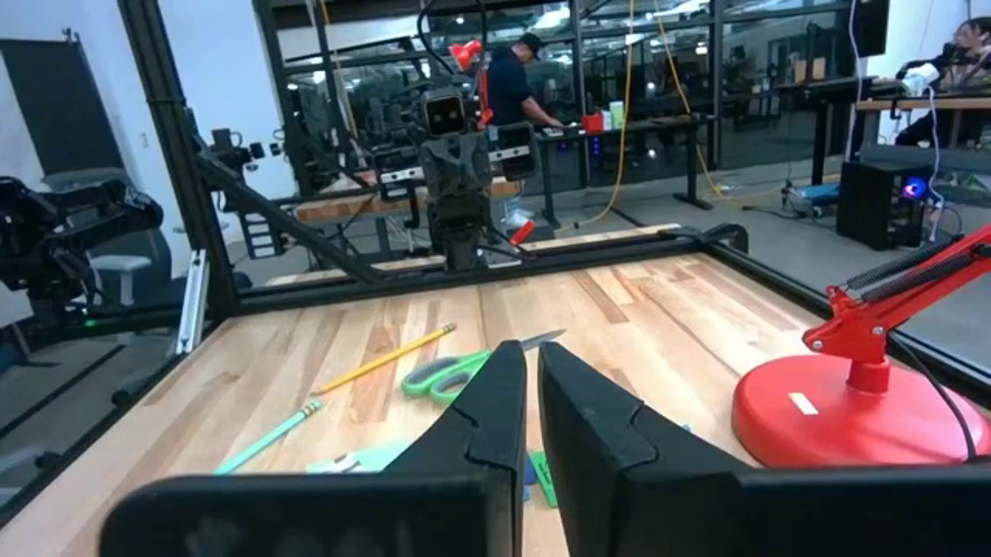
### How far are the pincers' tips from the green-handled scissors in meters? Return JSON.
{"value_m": 0.385}

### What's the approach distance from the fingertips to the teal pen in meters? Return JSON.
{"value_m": 0.240}

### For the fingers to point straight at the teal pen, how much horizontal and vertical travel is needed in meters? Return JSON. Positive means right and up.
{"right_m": -0.212, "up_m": -0.229}

